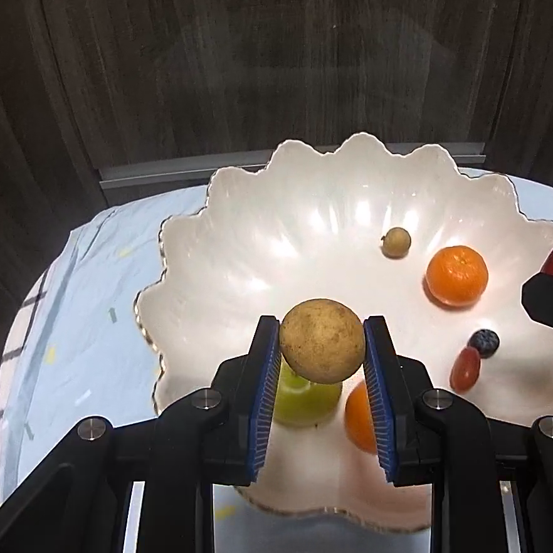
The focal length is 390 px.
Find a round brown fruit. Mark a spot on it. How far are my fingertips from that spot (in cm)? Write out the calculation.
Where the fingertips would meet: at (319, 329), depth ≈ 13.1 cm
Round brown fruit: at (320, 330), depth ≈ 10.7 cm
Ahead = object depth - fingertip depth = 10.7 - 13.1 = -2.4 cm
Right of the fingertips ≈ 0.0 cm
Down from the fingertips ≈ -0.6 cm
Total distance = √(ahead² + right² + down²) = √((-2.4)² + 0.0² + (-0.6)²) = 2.5 cm
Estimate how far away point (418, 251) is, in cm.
30.9
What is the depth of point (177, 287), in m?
0.230
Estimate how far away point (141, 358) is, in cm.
24.2
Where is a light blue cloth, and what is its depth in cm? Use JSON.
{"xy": [86, 362], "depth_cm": 23.3}
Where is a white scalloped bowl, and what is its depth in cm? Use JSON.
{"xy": [292, 231], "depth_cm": 30.7}
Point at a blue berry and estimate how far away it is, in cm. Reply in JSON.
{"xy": [483, 339], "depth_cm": 23.9}
